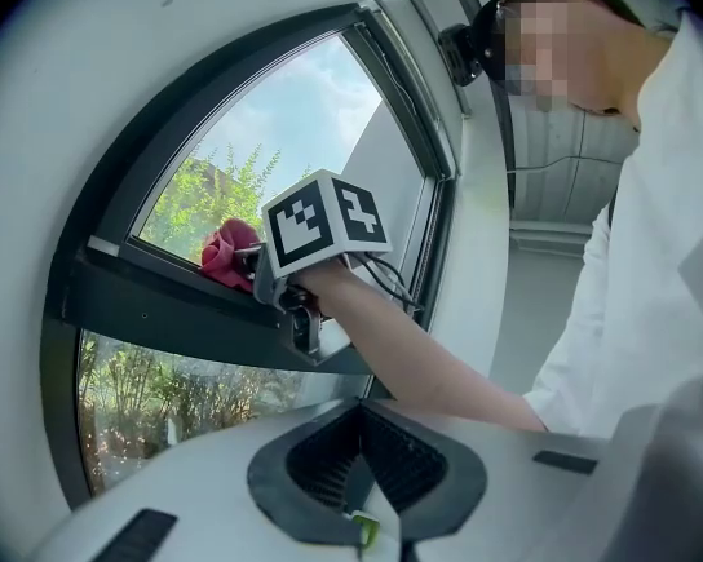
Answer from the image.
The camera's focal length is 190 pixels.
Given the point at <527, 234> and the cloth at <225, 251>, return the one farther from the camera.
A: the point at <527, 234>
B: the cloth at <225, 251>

A: the point at <527, 234>

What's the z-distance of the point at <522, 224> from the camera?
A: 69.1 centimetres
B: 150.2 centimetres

B: 150.2 centimetres

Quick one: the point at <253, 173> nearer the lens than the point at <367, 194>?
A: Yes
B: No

B: No

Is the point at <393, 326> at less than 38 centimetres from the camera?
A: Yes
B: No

A: Yes

